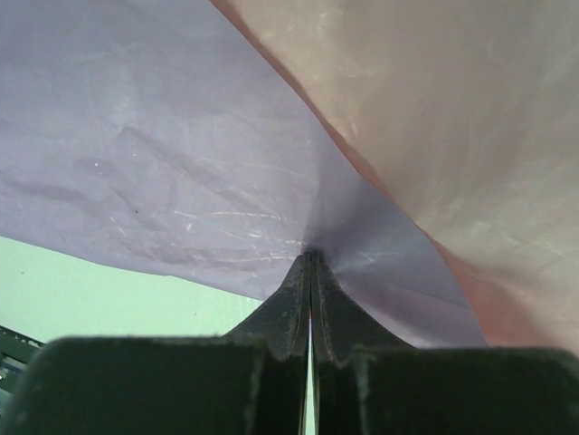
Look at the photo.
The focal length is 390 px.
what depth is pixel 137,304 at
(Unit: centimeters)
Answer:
About 22.2 centimeters.
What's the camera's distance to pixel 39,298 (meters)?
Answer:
About 0.272 meters.
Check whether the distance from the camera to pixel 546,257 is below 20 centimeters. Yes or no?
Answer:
Yes.
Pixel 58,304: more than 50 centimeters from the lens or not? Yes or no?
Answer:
No.
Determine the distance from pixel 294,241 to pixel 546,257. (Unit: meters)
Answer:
About 0.082 meters.
